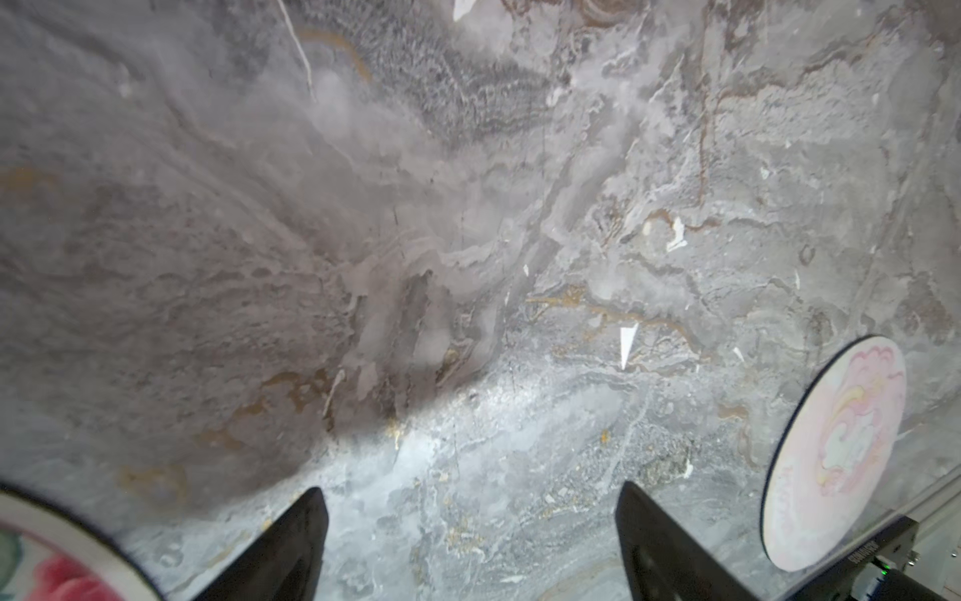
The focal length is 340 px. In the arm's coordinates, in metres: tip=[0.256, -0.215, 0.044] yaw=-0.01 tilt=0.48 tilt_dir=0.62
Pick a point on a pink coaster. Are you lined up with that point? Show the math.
Pink coaster: at (842, 430)
Where the gripper would land: (442, 438)
Offset right in the picture ≈ 0.296 m
Offset up in the picture ≈ -0.062 m (measured parallel to the ground, though from here the point appears above the landing spot)
Picture right, in the arm's axes = (cos(yaw), sin(yaw)) = (cos(-0.01), sin(-0.01)) = (1.000, -0.010)
Picture up, in the arm's axes = (-sin(yaw), cos(yaw)) = (0.010, 1.000)
Move = offset right · picture right + offset up · picture up = 0.296 · (1.000, -0.010) + (-0.062) · (0.010, 1.000) = (0.295, -0.065) m
Target = tip + move = (0.256, -0.215) + (0.295, -0.065) = (0.551, -0.280) m
Distance to move = √(0.295² + (-0.065)²) = 0.302 m
Lined up (within 0.02 m)? 0.302 ≥ 0.02, so no
